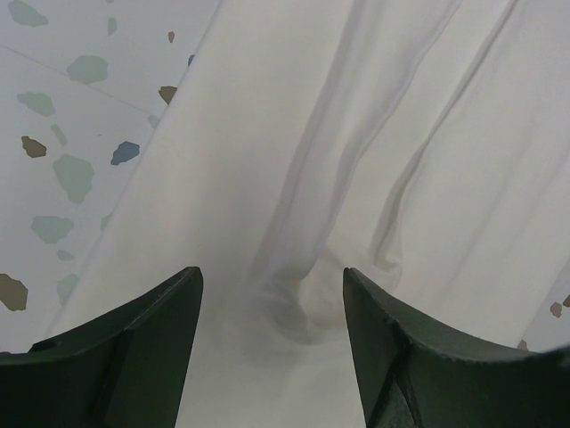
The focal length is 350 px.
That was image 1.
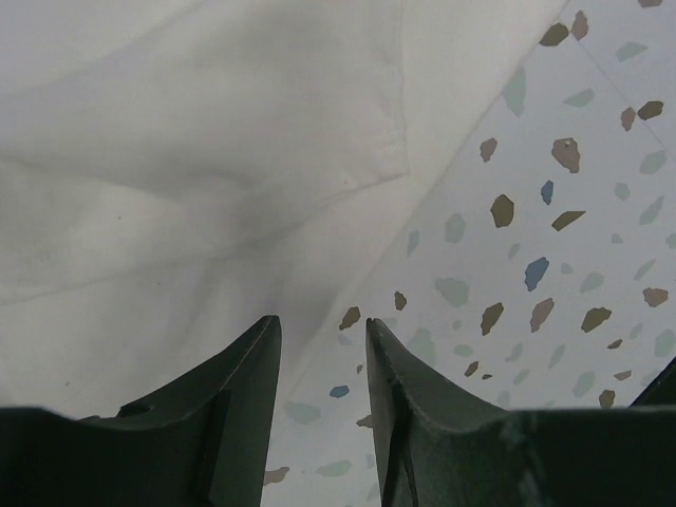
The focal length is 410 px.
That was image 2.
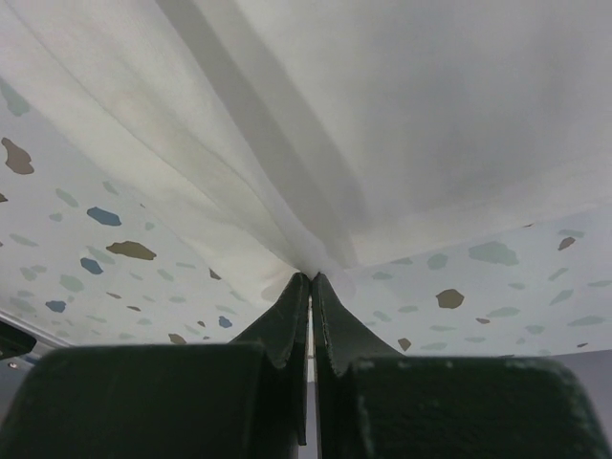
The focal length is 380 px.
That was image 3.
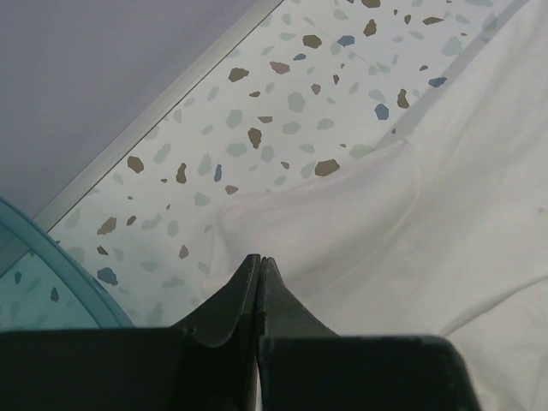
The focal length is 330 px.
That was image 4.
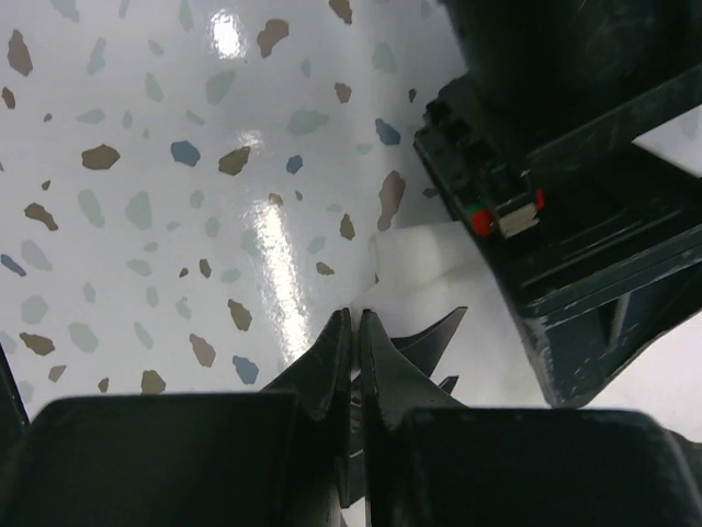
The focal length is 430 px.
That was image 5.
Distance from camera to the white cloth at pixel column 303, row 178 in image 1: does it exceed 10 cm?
yep
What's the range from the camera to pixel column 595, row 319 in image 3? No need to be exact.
20 cm
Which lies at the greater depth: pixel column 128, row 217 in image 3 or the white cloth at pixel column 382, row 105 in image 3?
pixel column 128, row 217 in image 3
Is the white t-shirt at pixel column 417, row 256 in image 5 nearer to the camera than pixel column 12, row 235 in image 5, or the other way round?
the white t-shirt at pixel column 417, row 256 in image 5
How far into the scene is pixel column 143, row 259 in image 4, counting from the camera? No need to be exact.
29 cm
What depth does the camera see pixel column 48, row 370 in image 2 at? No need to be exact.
17 cm
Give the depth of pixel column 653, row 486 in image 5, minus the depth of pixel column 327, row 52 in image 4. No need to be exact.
-28 cm
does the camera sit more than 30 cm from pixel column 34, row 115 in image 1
nope
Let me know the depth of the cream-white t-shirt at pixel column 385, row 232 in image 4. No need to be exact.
27 cm
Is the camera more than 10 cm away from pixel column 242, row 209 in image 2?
yep
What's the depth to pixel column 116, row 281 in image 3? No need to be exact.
23 cm
